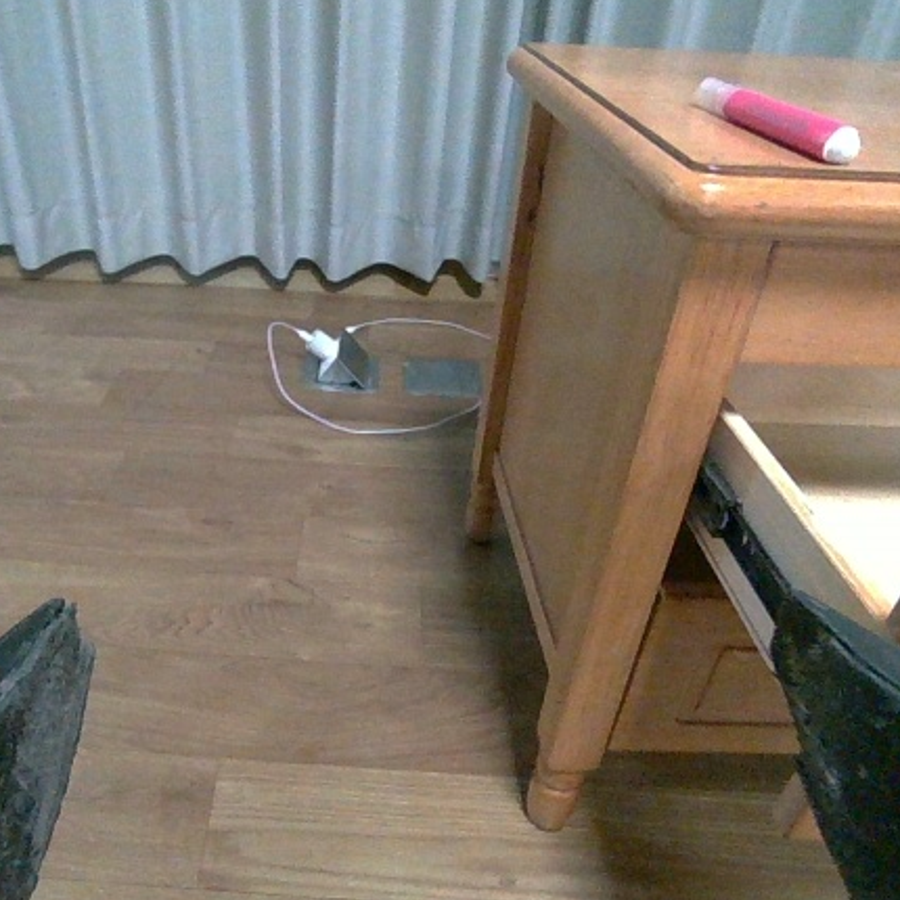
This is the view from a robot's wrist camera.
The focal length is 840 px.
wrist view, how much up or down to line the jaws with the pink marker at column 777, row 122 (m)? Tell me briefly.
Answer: Just 0.011 m up.
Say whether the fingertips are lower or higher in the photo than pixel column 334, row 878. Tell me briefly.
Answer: In the photo, the fingertips appear higher than pixel column 334, row 878.
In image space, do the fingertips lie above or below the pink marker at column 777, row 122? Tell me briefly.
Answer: The fingertips appear below the pink marker at column 777, row 122 in the picture.
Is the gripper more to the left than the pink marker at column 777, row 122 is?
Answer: Yes
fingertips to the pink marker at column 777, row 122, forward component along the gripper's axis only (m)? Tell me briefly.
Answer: The pink marker at column 777, row 122: 0.347 m.
